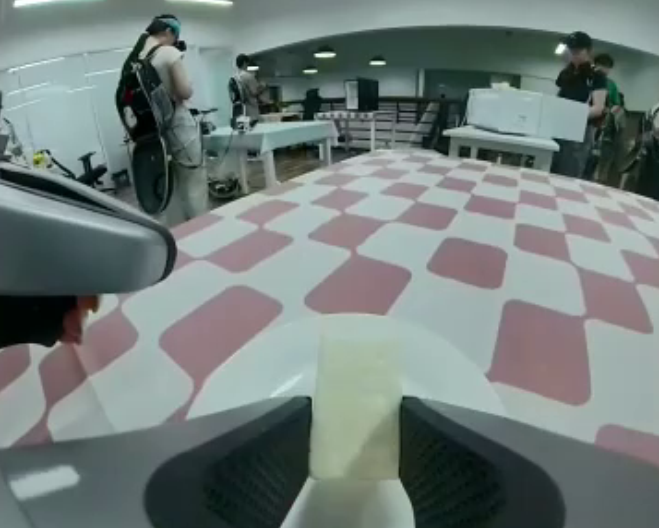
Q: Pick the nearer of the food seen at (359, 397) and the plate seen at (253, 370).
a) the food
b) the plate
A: a
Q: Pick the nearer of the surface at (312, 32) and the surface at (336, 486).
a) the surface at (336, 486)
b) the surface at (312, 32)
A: a
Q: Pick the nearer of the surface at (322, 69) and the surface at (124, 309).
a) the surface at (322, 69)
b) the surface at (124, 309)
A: b
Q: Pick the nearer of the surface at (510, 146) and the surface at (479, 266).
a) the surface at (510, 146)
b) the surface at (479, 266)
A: b
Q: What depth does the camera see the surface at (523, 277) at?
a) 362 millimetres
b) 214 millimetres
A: b
